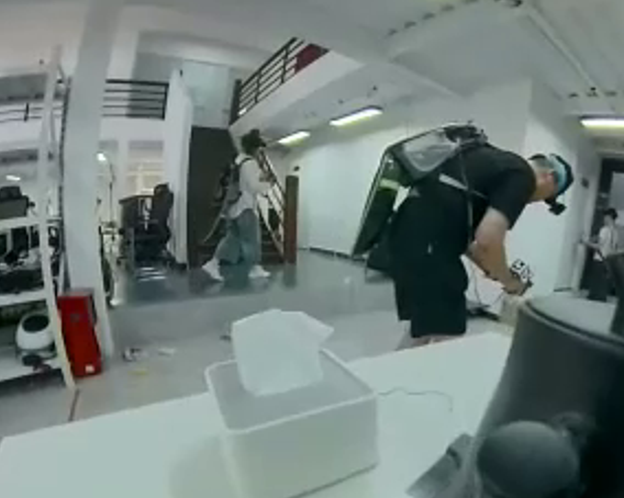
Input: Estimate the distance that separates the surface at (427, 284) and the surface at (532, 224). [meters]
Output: 2.965m.
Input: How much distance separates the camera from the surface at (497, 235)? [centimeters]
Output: 108.6cm.
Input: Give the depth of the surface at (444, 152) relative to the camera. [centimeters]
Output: 121.4cm.
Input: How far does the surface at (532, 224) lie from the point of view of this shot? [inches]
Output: 130.6in.
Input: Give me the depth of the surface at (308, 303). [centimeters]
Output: 337.8cm.
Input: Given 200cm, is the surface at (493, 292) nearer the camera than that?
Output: No.
